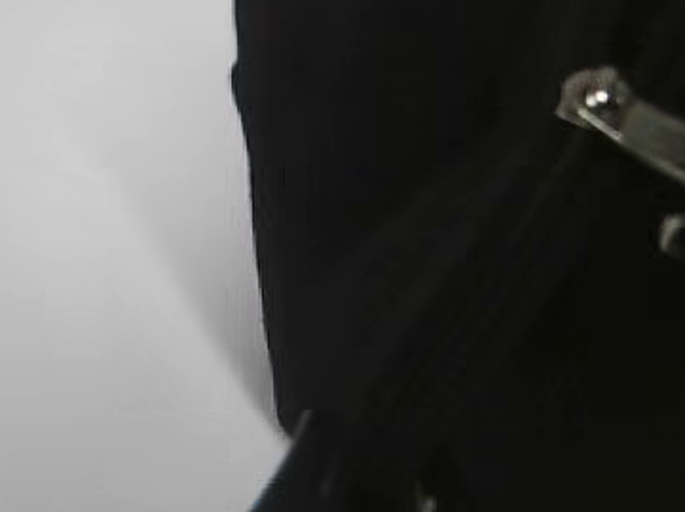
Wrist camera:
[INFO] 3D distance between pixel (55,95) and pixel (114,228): 6.0 centimeters
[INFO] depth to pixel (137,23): 33.2 centimeters
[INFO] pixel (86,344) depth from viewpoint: 27.1 centimeters
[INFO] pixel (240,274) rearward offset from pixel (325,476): 17.9 centimeters
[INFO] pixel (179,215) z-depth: 29.2 centimeters
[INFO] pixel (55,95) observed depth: 31.9 centimeters
